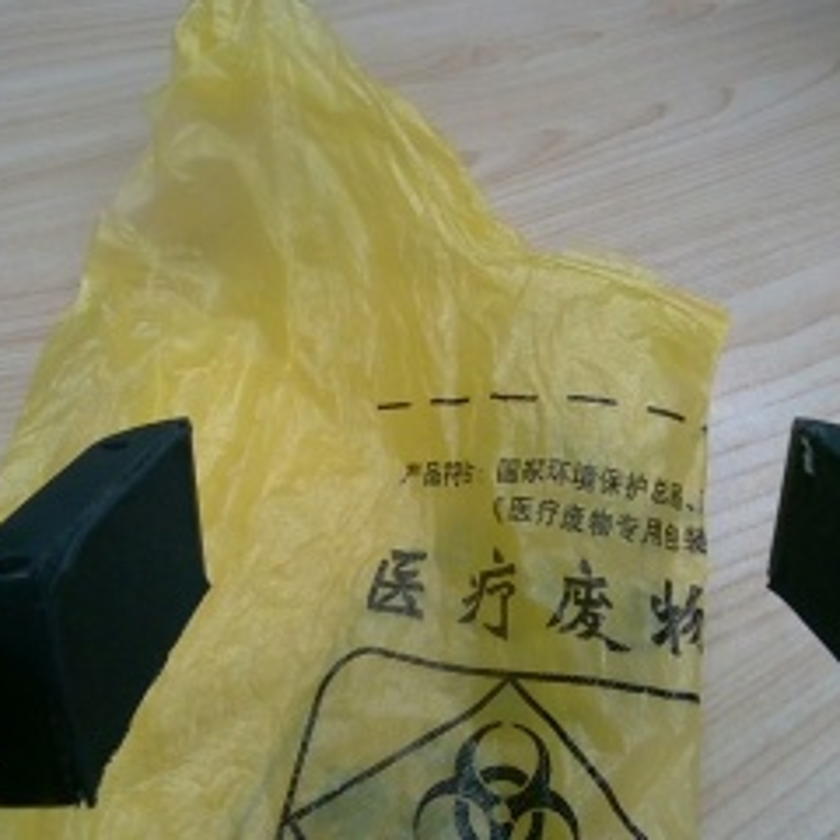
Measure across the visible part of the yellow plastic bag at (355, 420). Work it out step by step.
Real size ≈ 15.3 cm
Endpoints: (19, 420), (705, 420)
Size in pixels = 705 - 19 = 686 px
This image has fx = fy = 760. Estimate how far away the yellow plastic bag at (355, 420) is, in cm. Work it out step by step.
Depth = focal length * real size / size in pixels = 760 * 15.3 / 686 = 17.0 cm
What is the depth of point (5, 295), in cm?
20.9
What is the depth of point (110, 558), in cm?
7.6
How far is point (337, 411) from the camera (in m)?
0.181
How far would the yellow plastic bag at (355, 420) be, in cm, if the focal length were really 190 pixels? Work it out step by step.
Depth = focal length * real size / size in pixels = 190 * 15.3 / 686 = 4.2 cm
